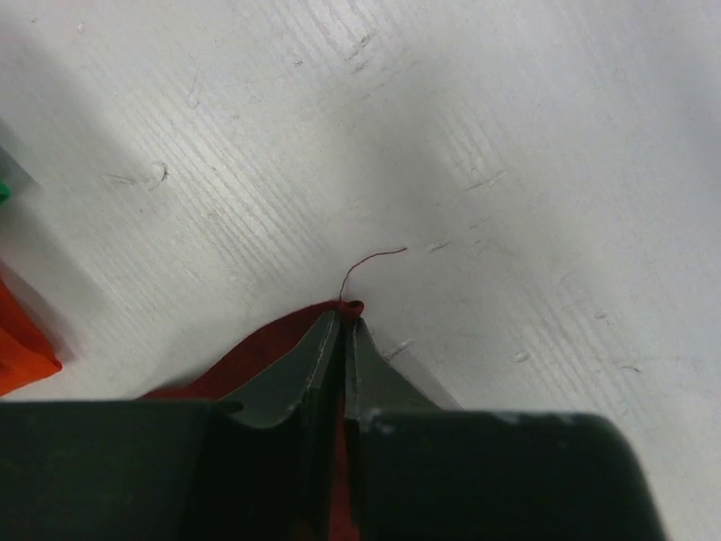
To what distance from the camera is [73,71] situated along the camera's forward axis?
0.428ft

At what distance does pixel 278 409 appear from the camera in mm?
72

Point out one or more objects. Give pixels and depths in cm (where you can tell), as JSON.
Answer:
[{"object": "maroon cloth", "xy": [254, 358], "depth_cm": 15.9}, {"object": "loose thread", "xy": [370, 257]}]

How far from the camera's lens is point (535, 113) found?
127mm

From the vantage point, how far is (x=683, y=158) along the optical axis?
12.9cm

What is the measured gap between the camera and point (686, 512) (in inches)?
6.94

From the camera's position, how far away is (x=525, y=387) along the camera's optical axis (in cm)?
16.0

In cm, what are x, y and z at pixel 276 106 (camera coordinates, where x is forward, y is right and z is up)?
(13.1, -2.4, 5.0)

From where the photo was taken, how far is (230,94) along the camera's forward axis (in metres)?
0.13

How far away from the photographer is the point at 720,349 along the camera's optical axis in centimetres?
15.0

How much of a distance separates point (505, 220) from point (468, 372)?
56 mm

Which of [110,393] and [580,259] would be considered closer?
[580,259]

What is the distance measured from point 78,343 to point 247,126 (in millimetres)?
105

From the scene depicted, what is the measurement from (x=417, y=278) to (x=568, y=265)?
4.9cm

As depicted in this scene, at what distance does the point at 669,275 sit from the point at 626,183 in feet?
0.12

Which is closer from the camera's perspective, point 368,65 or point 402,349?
point 368,65

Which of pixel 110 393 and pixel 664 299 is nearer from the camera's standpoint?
pixel 664 299

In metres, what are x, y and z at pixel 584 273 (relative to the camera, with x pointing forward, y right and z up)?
(0.143, 0.073, 0.001)
